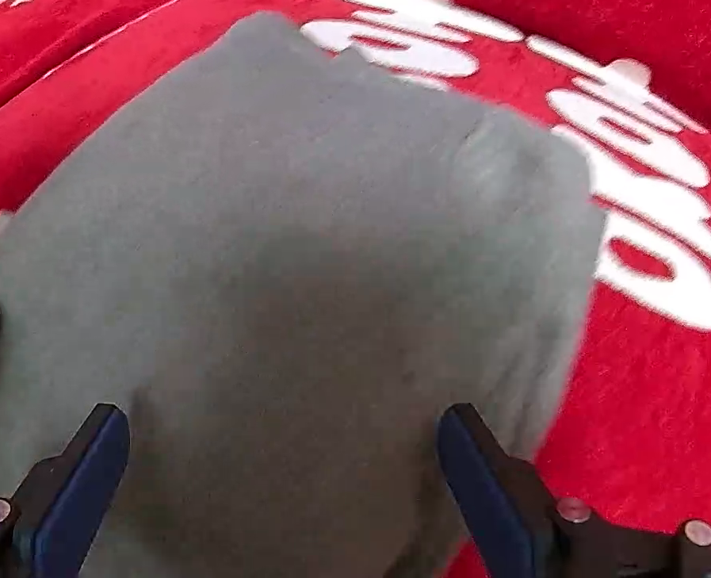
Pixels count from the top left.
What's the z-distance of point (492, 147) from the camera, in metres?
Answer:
about 0.22 m
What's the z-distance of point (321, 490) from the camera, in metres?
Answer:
about 0.13 m
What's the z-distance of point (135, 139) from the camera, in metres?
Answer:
about 0.20 m
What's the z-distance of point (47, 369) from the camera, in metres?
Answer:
about 0.14 m
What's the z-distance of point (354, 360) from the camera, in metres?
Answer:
about 0.15 m
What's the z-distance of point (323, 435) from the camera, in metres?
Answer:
about 0.14 m
